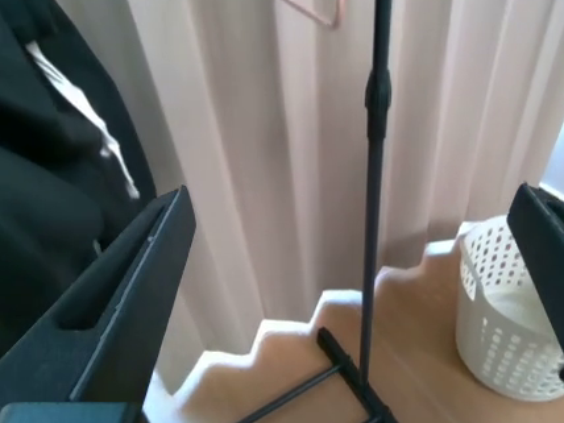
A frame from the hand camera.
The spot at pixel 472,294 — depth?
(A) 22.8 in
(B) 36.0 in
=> B
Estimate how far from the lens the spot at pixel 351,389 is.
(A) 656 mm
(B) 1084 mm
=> B
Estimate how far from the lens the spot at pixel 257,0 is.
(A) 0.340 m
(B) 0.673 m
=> B
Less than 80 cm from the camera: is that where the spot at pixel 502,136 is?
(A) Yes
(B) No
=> B
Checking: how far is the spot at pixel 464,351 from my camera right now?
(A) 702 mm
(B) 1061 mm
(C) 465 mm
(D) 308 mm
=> B
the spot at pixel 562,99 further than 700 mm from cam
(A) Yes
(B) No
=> A
